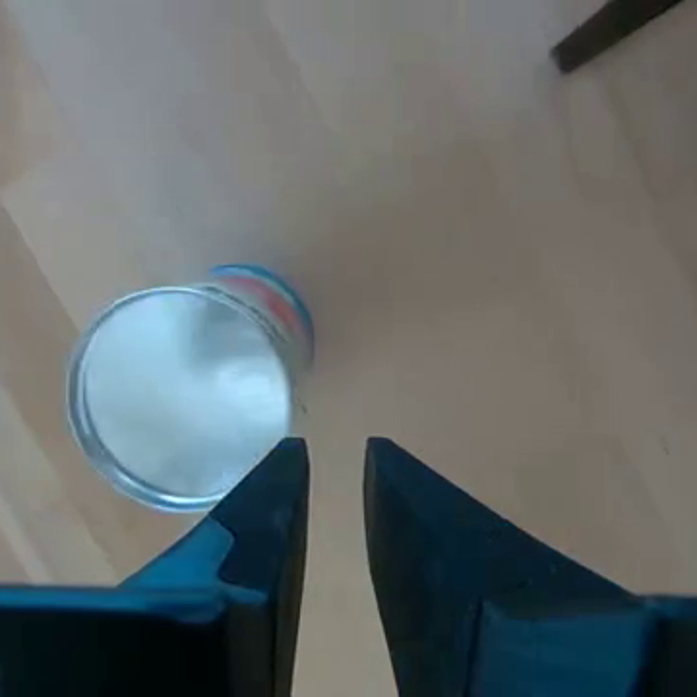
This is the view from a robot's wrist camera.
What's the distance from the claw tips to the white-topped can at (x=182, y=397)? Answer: 8.2 centimeters.
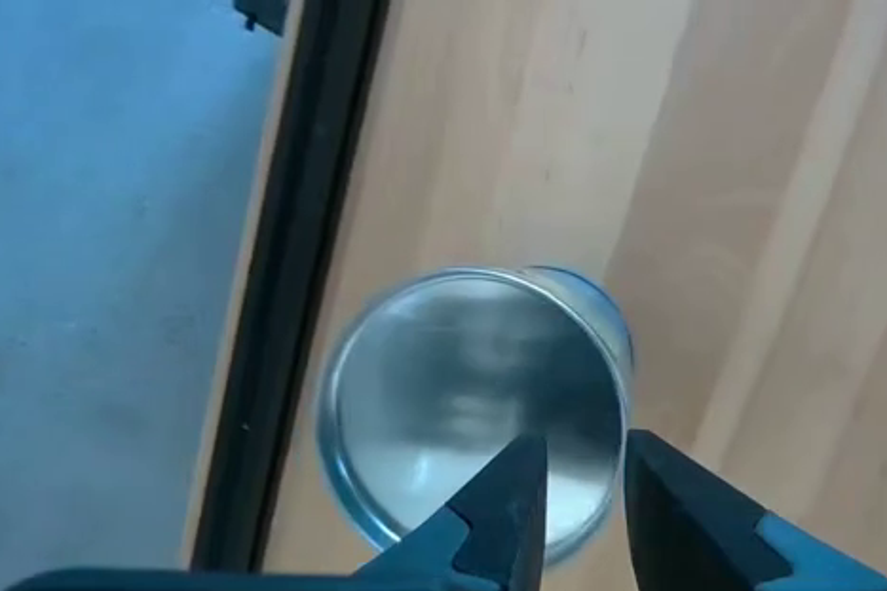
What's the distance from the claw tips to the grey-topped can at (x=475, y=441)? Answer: 3.4 centimeters.
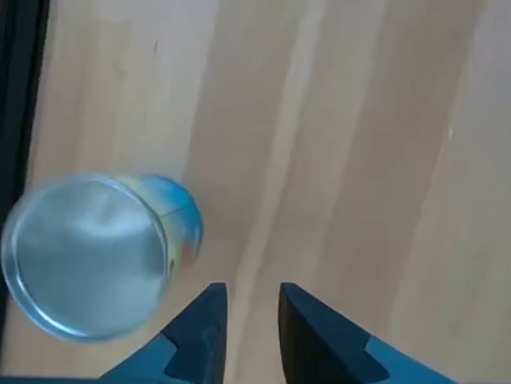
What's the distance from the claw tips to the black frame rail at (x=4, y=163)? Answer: 20.2 centimeters.
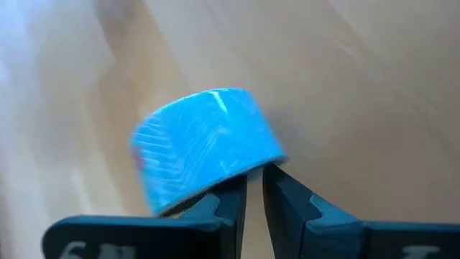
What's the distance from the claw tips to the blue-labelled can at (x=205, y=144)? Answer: 3.3 centimeters.
